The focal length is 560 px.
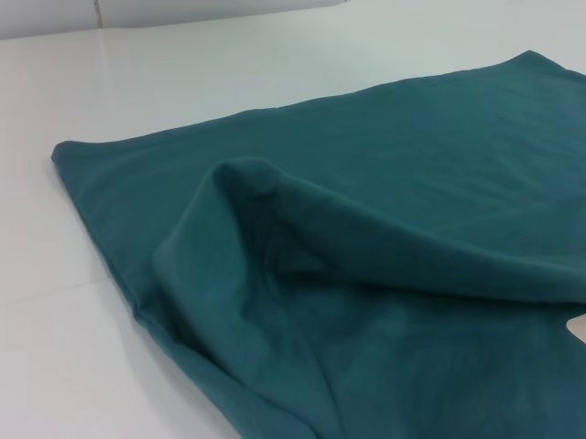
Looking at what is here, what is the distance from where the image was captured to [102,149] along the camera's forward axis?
46.3 centimetres

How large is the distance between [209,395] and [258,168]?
0.112 meters

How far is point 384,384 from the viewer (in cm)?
25.4

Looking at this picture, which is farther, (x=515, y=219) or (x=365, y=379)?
(x=515, y=219)

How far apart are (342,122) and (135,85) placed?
0.241 meters

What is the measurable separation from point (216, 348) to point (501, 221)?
0.211m

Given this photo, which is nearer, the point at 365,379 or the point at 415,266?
the point at 365,379

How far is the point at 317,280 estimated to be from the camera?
31.3 cm

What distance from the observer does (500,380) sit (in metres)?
0.257

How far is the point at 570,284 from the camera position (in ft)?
0.987

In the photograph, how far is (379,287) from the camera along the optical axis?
1.020 feet

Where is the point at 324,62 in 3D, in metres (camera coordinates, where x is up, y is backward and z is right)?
(0.192, -0.667, 0.045)

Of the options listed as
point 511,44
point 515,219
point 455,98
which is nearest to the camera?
point 515,219

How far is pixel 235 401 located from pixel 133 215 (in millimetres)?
180

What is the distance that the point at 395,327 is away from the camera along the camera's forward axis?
0.286 meters

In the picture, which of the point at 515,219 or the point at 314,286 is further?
the point at 515,219

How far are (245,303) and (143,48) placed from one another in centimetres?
53.3

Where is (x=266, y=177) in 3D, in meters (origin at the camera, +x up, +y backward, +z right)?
(0.023, -0.284, -0.010)

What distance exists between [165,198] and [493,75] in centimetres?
40.4

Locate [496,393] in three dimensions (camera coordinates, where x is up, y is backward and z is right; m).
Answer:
(-0.076, -0.251, 0.093)

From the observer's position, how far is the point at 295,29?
792 millimetres

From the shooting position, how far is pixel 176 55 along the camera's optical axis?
697 mm

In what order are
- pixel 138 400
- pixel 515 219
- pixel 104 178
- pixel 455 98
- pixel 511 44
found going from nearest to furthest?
pixel 138 400
pixel 515 219
pixel 104 178
pixel 455 98
pixel 511 44
